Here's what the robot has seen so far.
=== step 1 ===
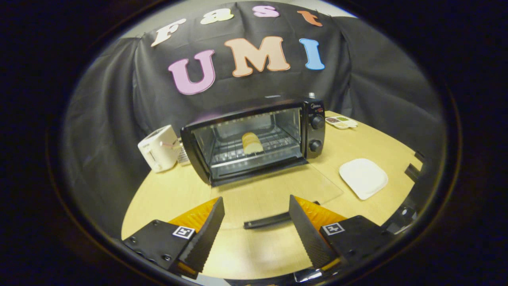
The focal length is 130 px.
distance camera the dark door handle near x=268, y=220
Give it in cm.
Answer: 19.5 cm
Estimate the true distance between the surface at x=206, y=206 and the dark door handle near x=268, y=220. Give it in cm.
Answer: 13.3 cm
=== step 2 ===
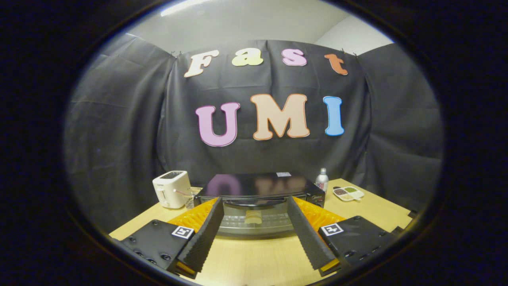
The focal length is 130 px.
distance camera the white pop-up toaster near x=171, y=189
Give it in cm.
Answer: 44.8 cm
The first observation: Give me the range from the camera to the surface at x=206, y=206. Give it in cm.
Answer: 11.4 cm
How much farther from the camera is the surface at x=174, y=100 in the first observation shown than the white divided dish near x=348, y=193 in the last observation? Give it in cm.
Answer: 13.0 cm
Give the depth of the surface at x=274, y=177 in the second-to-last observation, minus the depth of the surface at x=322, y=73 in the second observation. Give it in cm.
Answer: -35.5 cm
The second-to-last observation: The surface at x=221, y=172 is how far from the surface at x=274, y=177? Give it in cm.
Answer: 14.2 cm
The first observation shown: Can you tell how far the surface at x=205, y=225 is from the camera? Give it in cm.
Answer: 7.9 cm
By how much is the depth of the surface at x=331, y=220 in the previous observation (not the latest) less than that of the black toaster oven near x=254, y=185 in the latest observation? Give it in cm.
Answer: 29.1 cm
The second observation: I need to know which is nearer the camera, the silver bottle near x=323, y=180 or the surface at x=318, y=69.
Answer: the silver bottle near x=323, y=180
